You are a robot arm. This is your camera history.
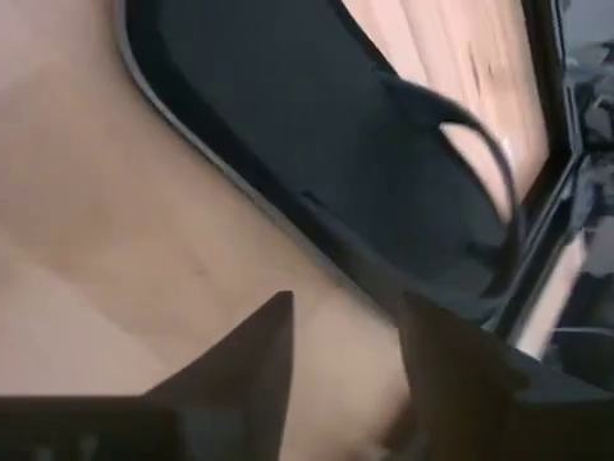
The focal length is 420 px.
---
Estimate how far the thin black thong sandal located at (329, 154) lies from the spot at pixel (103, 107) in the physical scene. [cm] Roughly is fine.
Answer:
8 cm.
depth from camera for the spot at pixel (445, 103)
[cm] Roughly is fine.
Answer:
19 cm.
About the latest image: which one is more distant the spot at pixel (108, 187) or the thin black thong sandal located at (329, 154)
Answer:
The thin black thong sandal located at (329, 154).
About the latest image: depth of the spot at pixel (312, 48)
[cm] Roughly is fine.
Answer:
16 cm.
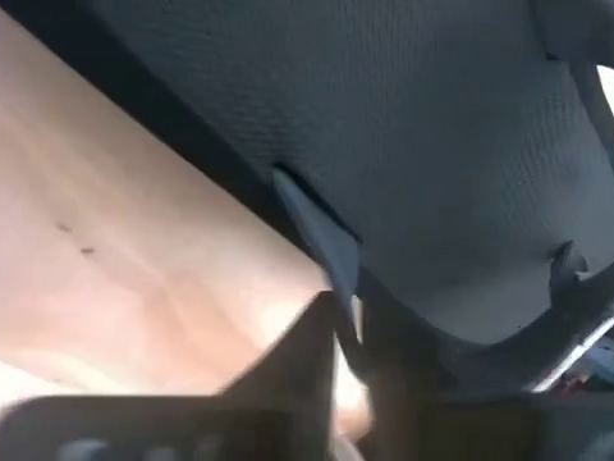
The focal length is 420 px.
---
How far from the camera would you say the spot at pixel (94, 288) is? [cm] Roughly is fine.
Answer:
10 cm.
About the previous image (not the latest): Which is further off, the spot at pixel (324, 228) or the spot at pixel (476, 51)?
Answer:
The spot at pixel (476, 51).
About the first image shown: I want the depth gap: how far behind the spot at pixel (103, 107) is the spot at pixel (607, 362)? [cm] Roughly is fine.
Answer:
171 cm.
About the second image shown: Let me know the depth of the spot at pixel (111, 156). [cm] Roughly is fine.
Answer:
9 cm.
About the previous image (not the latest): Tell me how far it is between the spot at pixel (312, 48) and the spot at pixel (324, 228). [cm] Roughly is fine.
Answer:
7 cm.
